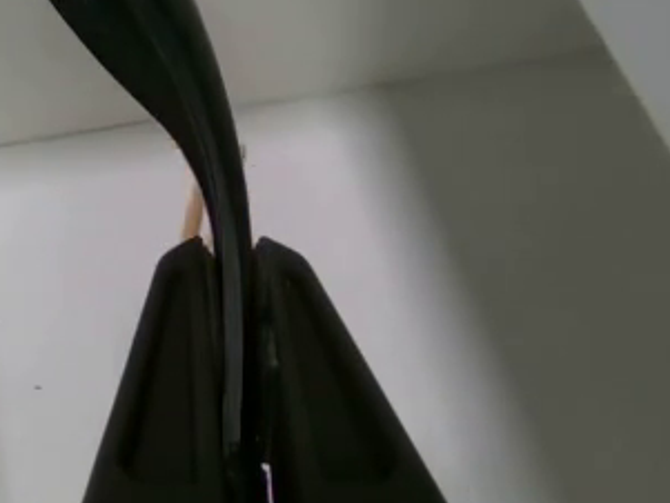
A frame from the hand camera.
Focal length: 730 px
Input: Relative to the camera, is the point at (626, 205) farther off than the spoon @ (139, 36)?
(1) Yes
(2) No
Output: 1
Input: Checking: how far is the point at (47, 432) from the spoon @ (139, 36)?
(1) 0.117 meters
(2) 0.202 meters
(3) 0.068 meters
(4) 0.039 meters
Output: 2
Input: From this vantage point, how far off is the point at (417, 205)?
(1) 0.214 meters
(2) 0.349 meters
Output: 2
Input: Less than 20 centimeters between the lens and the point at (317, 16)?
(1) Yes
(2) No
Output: 2
